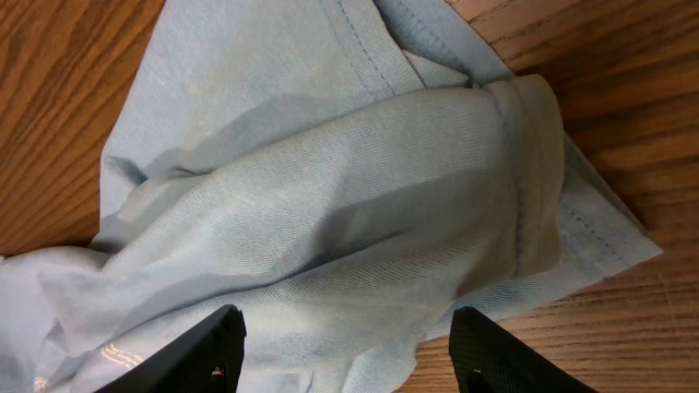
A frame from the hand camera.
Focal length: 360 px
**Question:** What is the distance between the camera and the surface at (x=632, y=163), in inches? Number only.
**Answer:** 4.1

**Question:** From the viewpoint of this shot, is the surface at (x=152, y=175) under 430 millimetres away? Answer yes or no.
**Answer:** yes

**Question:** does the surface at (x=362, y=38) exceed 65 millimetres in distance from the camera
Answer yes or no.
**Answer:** yes

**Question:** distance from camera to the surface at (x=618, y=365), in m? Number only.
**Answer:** 0.131

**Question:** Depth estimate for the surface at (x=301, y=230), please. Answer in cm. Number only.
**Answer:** 13.5

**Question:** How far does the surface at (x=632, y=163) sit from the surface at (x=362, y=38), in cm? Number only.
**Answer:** 9.0

